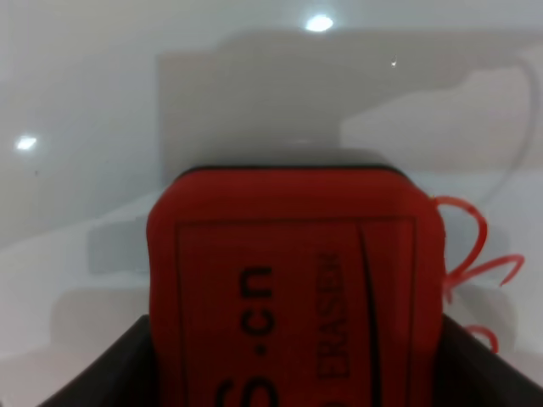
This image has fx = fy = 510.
Work out how far the point at (191, 125) is from the camera's viewpoint. Report lengths in cm.
Answer:
about 10.3 cm
Let me know the depth of the eraser located at (297, 272). Report lengths in cm.
Answer:
about 8.9 cm
Does the point at (529, 304) appear closer to the camera than the point at (216, 296) in this picture? (Y/N)
Answer:
N
